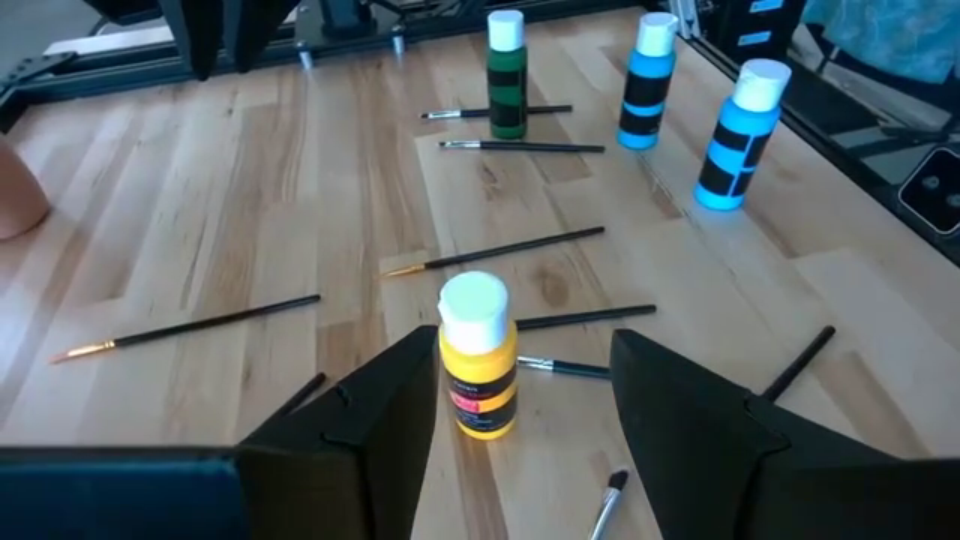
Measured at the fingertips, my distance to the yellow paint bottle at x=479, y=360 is 9 centimetres.
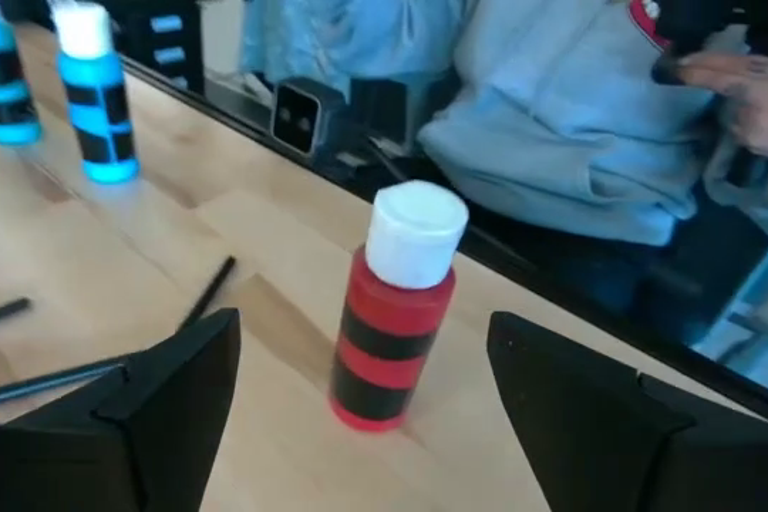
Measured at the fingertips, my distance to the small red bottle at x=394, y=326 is 4 centimetres.
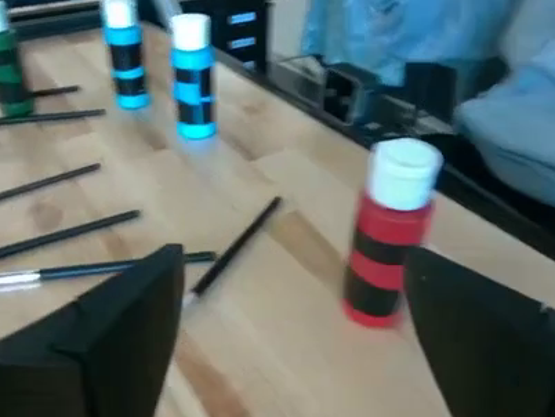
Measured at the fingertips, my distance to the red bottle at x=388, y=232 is 10 centimetres.
